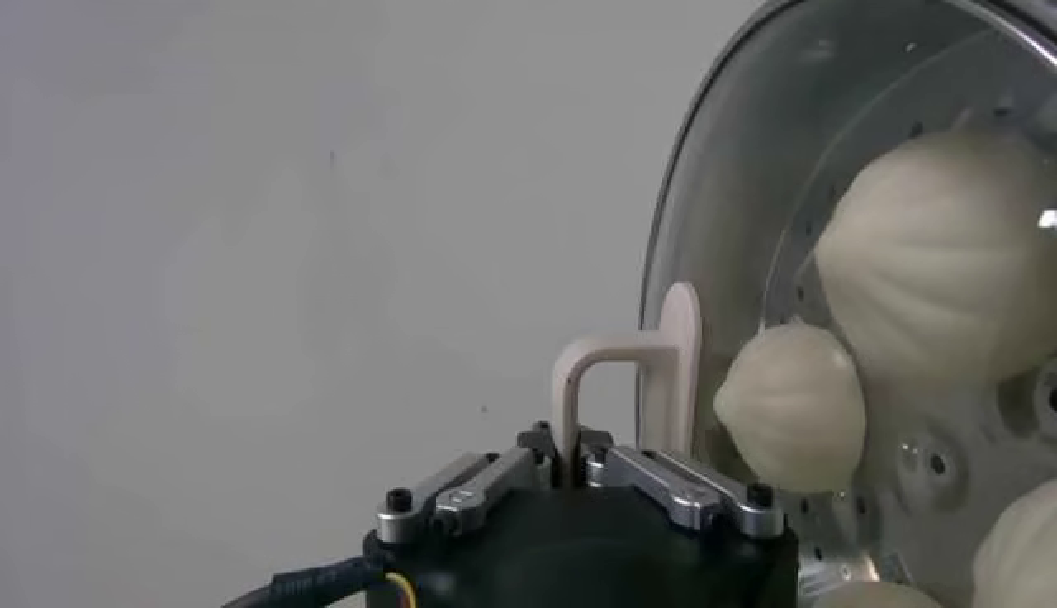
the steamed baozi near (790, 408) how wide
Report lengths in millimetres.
62 mm
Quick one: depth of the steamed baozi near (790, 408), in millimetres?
230 mm
